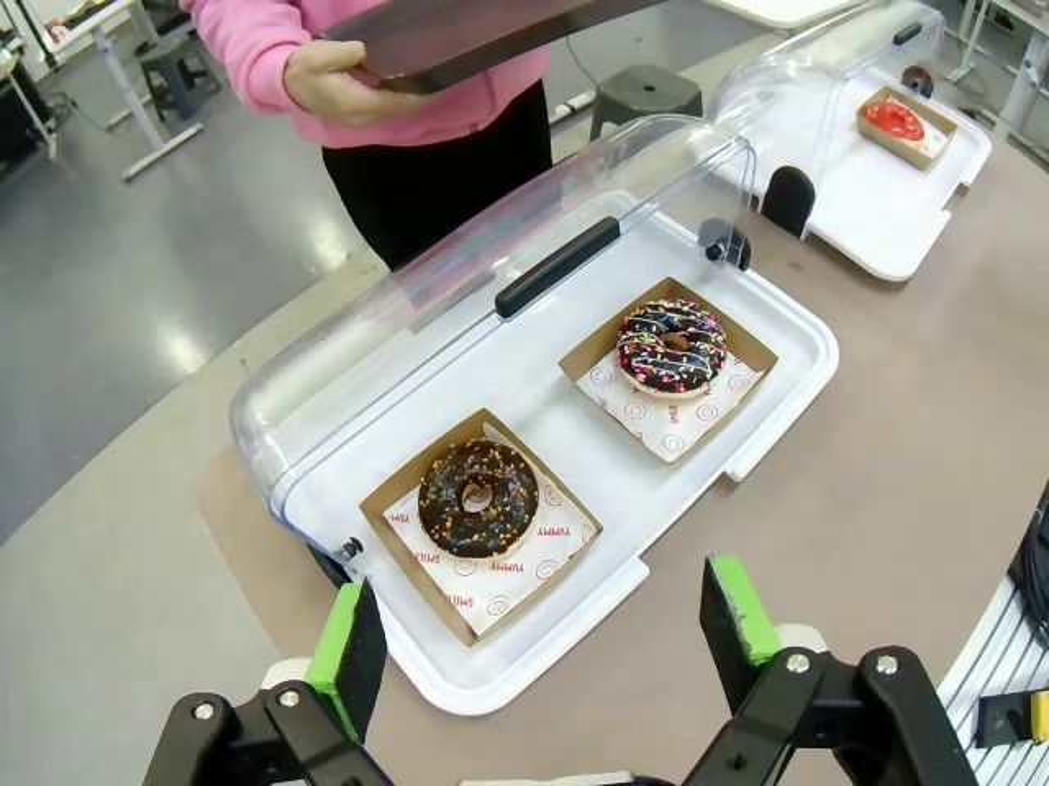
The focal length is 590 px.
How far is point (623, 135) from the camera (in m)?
0.414
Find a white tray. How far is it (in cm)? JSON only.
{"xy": [500, 367], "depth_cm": 52.8}
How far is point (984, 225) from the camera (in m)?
0.578
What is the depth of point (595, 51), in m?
2.561
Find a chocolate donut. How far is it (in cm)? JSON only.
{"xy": [479, 462], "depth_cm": 44.3}
